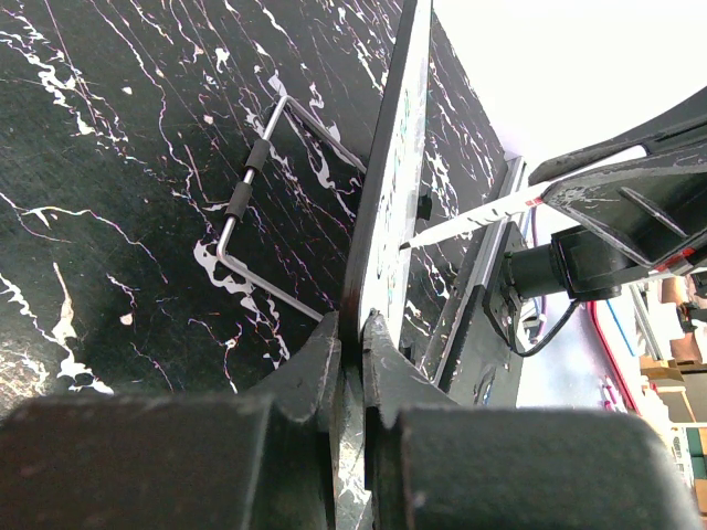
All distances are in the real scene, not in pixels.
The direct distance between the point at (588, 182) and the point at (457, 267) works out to 28 centimetres.
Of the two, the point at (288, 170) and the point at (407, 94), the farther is the point at (288, 170).
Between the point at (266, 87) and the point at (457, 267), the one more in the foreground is the point at (266, 87).
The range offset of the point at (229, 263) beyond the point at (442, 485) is 22 centimetres.
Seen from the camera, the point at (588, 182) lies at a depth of 20 centimetres.
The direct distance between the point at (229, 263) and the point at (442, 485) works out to 24 centimetres.
